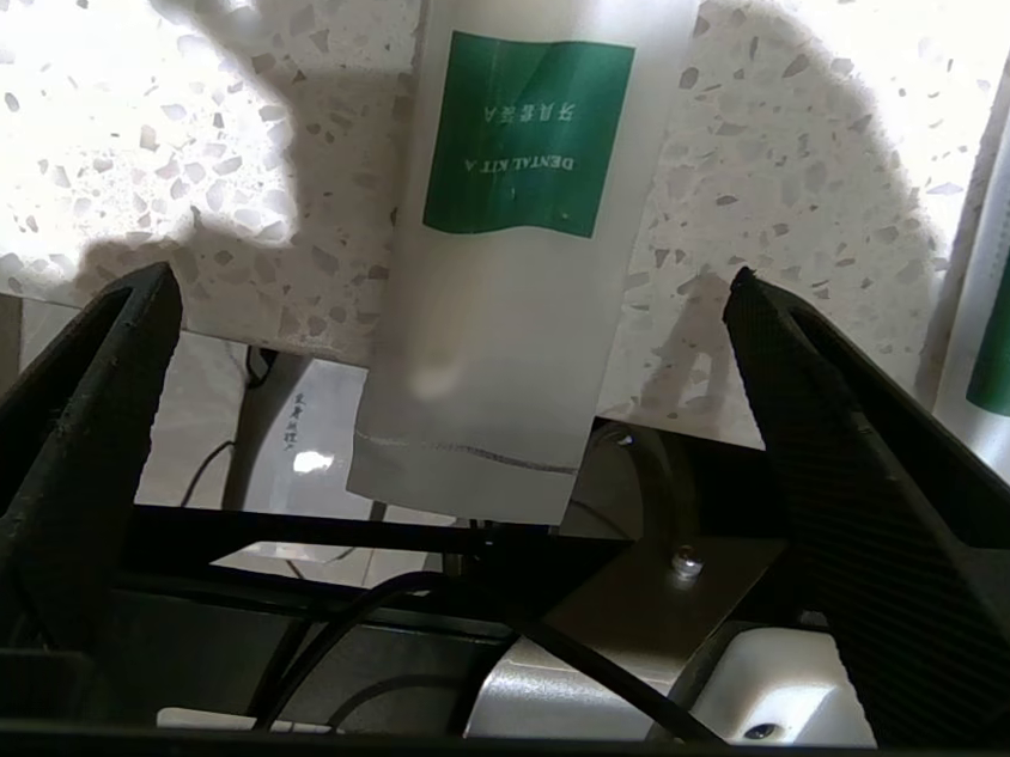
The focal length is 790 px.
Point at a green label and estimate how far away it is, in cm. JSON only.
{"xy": [531, 91], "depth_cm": 11.2}
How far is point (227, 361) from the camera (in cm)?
107.5
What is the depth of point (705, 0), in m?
0.11
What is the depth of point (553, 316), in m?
0.13
